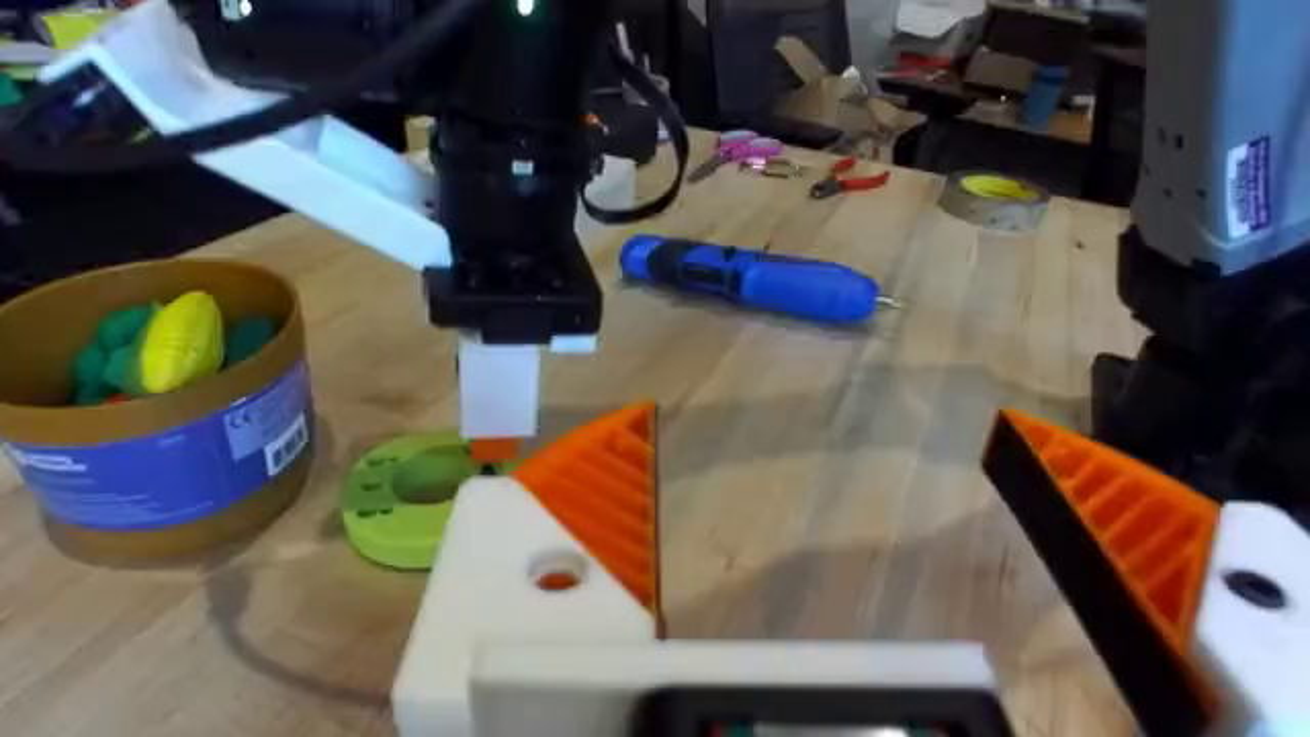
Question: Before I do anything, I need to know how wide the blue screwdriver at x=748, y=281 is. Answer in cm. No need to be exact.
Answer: That'd be about 4 centimeters.

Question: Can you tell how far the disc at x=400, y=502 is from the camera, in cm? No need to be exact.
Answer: Roughly 37 centimeters from the viewpoint.

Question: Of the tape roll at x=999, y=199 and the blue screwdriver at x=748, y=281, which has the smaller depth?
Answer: The blue screwdriver is in front.

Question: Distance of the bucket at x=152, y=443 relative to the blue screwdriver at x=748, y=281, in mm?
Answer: About 399 millimeters apart.

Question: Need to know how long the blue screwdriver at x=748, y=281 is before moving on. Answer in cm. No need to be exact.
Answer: I make the blue screwdriver at x=748, y=281 about 20 centimeters.

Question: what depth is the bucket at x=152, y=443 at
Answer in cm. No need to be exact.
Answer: It's about 31 centimeters away.

